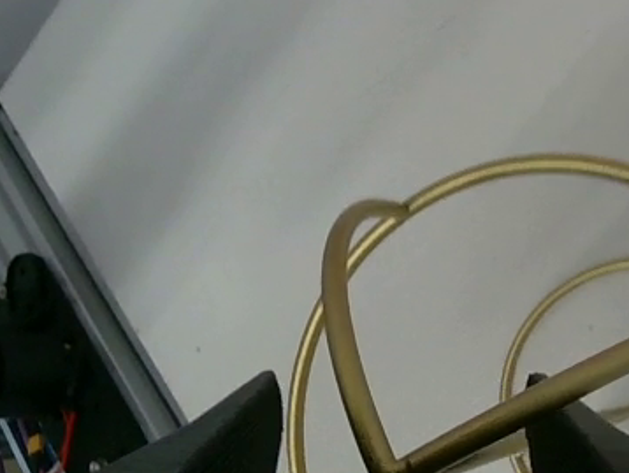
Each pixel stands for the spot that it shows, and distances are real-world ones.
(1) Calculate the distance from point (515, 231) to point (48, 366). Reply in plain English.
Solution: approx 13.1 in
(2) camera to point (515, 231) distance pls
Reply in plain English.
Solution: About 14.1 in from the camera.
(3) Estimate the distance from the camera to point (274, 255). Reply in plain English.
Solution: Point (274, 255) sits about 17.6 in away.
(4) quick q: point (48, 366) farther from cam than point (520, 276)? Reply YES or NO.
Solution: YES
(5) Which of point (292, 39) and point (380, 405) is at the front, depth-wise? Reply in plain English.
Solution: The nearer one is point (380, 405).
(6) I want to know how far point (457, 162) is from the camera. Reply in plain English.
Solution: Somewhere near 15.2 in.
